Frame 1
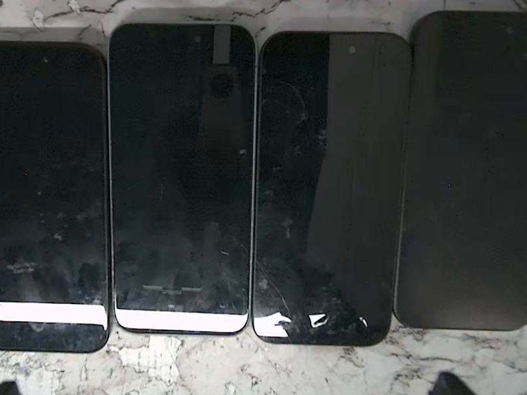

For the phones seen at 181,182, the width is 0.069 metres.
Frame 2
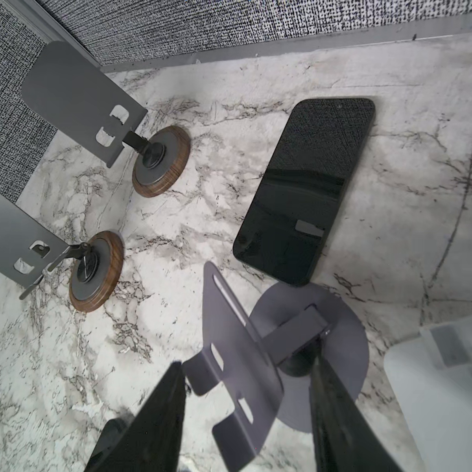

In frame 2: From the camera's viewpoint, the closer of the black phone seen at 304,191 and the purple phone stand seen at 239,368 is the purple phone stand.
